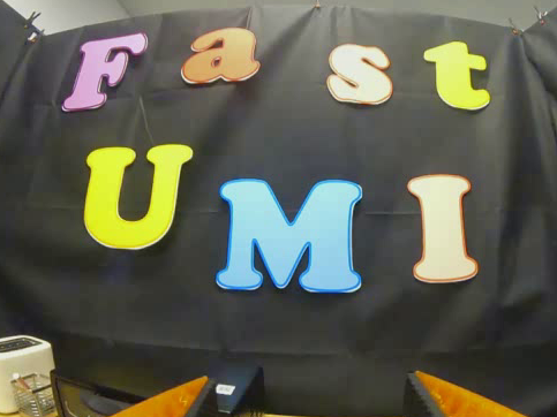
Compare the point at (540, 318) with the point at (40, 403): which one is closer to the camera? point at (40, 403)
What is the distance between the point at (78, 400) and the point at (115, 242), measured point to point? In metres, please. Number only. 0.492
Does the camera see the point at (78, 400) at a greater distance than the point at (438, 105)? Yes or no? No
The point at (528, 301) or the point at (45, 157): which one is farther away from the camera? point at (45, 157)
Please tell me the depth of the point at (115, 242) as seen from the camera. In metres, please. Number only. 0.880
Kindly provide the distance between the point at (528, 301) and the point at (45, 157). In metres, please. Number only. 1.388
